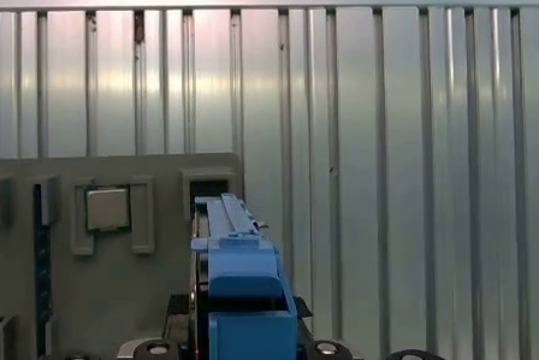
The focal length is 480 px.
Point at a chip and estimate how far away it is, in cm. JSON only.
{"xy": [106, 210], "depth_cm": 37.2}
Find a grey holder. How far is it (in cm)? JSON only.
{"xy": [110, 320], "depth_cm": 37.9}
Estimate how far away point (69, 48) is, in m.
0.39
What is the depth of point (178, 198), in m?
0.38
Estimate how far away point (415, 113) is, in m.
0.40
